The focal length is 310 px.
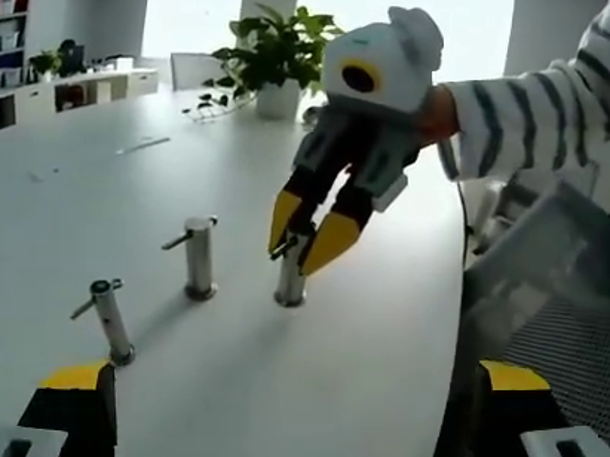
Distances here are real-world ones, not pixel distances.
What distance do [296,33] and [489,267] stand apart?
2.701 feet

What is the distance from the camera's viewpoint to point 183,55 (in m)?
1.45

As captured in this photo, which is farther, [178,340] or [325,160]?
[325,160]

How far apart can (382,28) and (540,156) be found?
222 millimetres

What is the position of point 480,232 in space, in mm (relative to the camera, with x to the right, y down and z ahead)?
(787, 15, 1254)

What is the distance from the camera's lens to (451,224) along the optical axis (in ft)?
1.48

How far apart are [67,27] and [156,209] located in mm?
5460

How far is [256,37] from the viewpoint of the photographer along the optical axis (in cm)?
81.6

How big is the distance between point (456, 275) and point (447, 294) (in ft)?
0.15

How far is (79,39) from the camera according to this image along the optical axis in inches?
133.27

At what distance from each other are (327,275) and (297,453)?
0.569ft

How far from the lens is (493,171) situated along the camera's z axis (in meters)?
0.28

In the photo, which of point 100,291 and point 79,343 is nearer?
point 100,291

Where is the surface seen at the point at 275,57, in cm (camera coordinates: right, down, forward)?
(-7.8, -48.6, 79.2)

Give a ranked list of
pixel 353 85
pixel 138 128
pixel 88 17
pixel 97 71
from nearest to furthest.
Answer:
1. pixel 353 85
2. pixel 138 128
3. pixel 97 71
4. pixel 88 17

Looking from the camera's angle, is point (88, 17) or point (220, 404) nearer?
point (220, 404)

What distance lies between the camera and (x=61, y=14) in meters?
2.86

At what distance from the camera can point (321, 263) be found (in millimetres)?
206

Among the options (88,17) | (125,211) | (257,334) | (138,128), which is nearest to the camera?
(257,334)

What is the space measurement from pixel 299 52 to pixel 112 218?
734 millimetres

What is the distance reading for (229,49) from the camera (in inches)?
31.06

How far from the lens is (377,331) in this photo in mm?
241

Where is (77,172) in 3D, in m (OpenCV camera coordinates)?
(-0.355, -0.089, 0.393)
